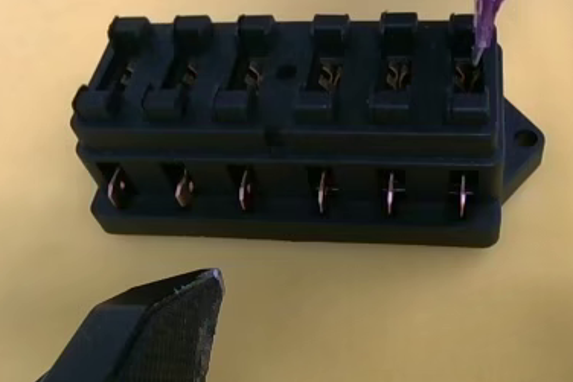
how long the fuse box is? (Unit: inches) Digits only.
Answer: 4.1
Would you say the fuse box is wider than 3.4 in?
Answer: no
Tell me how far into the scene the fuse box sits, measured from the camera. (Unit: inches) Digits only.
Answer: 4.8
